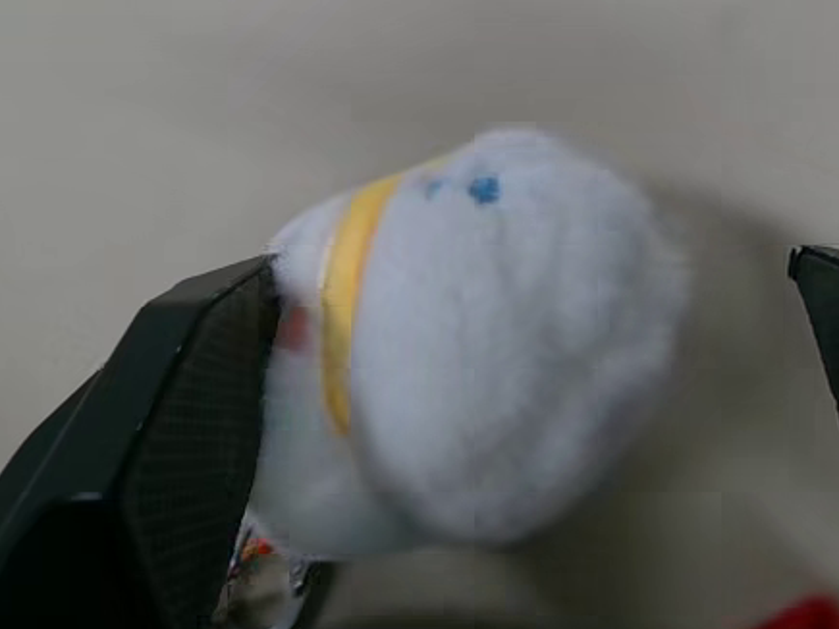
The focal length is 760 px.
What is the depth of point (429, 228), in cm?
9.3
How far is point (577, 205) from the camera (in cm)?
9.4
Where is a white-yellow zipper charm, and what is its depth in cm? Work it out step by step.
Location: (477, 328)
Edges: (459, 544), (493, 132)
Size in pixels = √((493 - 459)² + (544 - 132)²) = 413 px
Real size ≈ 5.0 cm
Distance = focal length · real size / size in pixels = 760 · 5.0 / 413 = 9.2 cm
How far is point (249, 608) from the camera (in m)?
0.116
